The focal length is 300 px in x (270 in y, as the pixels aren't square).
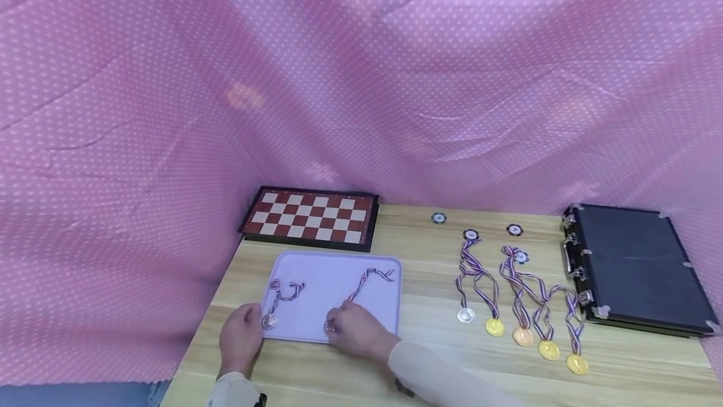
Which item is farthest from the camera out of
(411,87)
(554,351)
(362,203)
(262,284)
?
(362,203)

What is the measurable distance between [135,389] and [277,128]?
0.643 meters

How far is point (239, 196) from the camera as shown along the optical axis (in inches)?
31.90

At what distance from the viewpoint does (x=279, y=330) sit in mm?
644

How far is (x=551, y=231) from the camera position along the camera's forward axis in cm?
73.1

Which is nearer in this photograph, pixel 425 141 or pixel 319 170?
pixel 425 141

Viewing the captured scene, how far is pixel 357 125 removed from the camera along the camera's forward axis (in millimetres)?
599

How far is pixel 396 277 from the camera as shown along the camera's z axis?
2.228ft

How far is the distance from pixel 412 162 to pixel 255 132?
1.154 ft

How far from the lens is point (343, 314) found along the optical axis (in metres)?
0.560

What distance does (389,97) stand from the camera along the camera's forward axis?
50.6 centimetres

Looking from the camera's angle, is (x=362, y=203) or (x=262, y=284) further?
(x=362, y=203)

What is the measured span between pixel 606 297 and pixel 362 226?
0.525 metres

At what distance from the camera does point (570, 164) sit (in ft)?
1.971

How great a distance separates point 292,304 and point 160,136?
444 mm

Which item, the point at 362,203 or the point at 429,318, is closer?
the point at 429,318

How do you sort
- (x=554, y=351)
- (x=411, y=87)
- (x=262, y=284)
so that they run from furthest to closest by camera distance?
(x=262, y=284) > (x=554, y=351) > (x=411, y=87)

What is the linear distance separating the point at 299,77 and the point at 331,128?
124mm

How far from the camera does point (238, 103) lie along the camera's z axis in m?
0.610

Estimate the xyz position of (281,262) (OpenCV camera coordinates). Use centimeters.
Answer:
(-19.2, 15.6, 72.8)

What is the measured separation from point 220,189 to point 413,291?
0.512 meters

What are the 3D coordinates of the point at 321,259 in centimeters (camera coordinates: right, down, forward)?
(-9.5, 14.8, 71.6)

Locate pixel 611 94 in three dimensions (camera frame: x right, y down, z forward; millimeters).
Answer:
(397, -192, 460)
